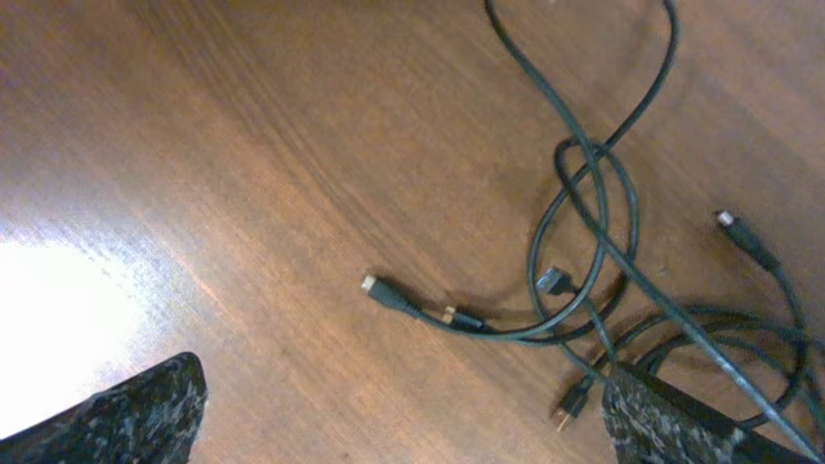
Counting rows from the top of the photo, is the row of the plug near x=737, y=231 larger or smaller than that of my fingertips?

Smaller.

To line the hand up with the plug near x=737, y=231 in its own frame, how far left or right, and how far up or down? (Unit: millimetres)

229 mm to the right, 56 mm down.

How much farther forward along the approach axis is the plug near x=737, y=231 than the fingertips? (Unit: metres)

0.193 m.

